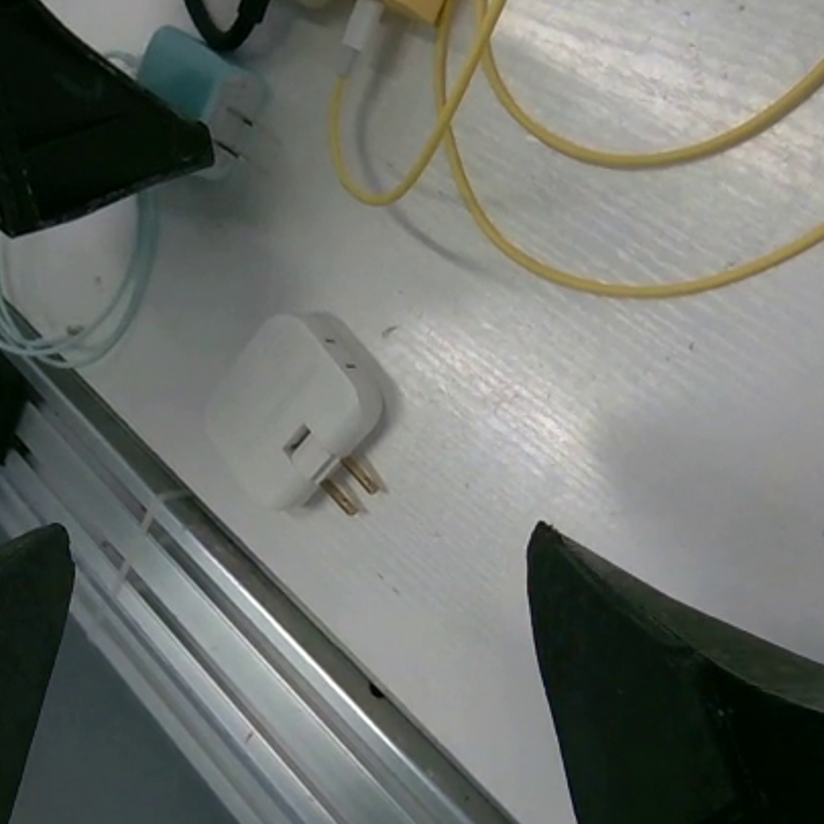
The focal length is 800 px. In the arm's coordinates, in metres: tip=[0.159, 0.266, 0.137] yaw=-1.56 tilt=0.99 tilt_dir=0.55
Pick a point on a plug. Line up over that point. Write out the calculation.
Plug: at (296, 405)
Spot straight below the gripper: (561, 482)
Gap right in the image ≈ -0.093 m
Gap up in the image ≈ 0.022 m
Image right, in the arm's axes = (cos(yaw), sin(yaw)) = (cos(-1.56), sin(-1.56)) = (0.011, -1.000)
Image up, in the arm's axes = (-sin(yaw), cos(yaw)) = (1.000, 0.011)
Move = gap right · image right + gap up · image up = -0.093 · (0.011, -1.000) + 0.022 · (1.000, 0.011) = (0.021, 0.093) m
Target = tip + move = (0.159, 0.266) + (0.021, 0.093) = (0.180, 0.359) m
Length of the move = √(0.021² + 0.093²) = 0.095 m
Lined up to begin with (within 0.02 m)? 0.095 ≥ 0.02, so no
